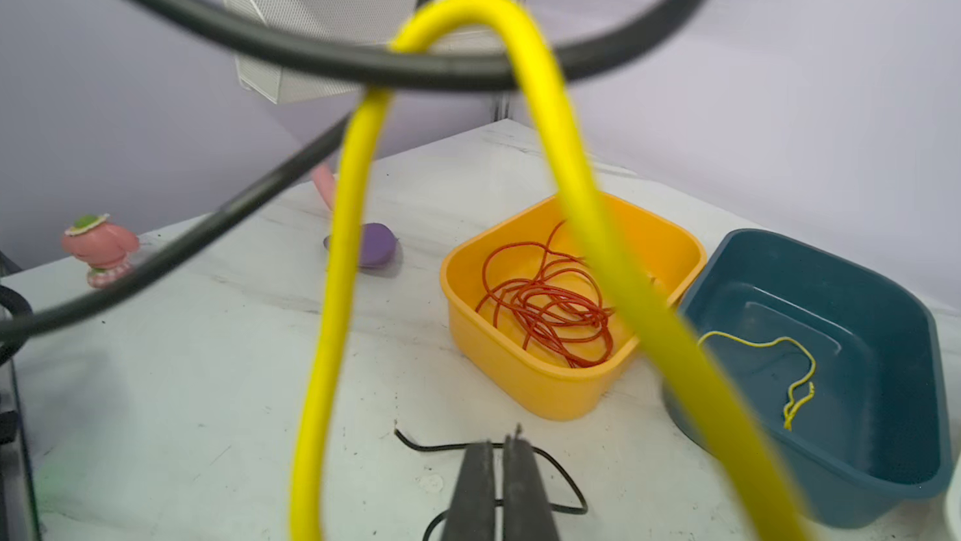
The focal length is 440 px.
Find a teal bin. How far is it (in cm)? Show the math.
Position in the image: (866, 444)
Endpoints: (751, 229), (925, 498)
Apparent size = √((925 - 751)² + (498 - 229)²) = 320 px
Physical size ≈ 24.9 cm
Depth = focal length · physical size / apparent size = 440 · 24.9 / 320 = 34.2 cm
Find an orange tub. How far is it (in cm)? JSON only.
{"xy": [554, 390], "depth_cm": 29.9}
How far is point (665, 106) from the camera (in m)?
0.671
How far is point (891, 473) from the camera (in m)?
0.299
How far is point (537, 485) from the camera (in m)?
0.079
